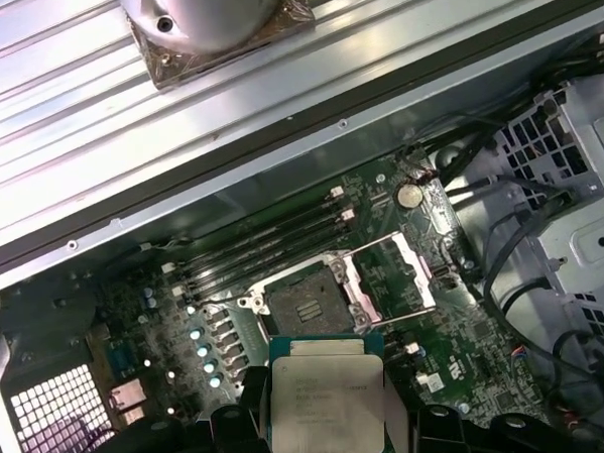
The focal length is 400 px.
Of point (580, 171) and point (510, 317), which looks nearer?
point (580, 171)

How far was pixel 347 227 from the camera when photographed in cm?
32.3

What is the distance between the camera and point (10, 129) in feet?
1.214

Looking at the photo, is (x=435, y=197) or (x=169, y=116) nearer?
(x=435, y=197)

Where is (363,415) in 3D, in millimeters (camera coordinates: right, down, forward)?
(23, 71, 150)

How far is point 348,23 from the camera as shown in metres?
0.372

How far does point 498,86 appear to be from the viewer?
0.279 meters

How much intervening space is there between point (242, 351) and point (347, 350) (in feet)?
0.620

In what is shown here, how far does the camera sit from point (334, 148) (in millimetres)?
253

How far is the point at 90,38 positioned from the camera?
378 millimetres

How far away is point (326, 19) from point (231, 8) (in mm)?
96

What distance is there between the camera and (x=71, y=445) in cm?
24.2

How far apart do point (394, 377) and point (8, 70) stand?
43.8cm

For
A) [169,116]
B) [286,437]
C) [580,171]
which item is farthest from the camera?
[169,116]

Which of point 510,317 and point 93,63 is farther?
point 93,63

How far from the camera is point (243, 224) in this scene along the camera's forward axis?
0.332 metres

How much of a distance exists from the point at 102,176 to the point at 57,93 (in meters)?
0.092

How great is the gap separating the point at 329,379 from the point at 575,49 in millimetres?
262

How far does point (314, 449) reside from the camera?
148 mm

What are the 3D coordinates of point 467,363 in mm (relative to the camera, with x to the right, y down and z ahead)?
(134, 111, 320)

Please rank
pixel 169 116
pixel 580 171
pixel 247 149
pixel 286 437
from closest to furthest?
1. pixel 286 437
2. pixel 247 149
3. pixel 580 171
4. pixel 169 116

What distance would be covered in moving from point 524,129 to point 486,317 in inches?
5.90

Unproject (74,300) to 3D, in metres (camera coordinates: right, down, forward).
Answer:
(-0.152, 0.049, 0.264)
